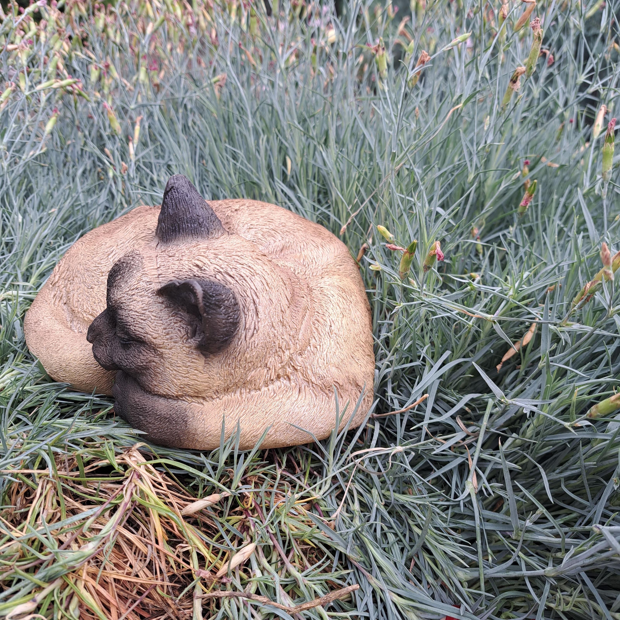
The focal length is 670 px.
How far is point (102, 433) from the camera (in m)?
0.355
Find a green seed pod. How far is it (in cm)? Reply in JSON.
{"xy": [608, 151], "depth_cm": 34.5}
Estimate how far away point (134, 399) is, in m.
0.353
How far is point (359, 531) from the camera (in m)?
0.358
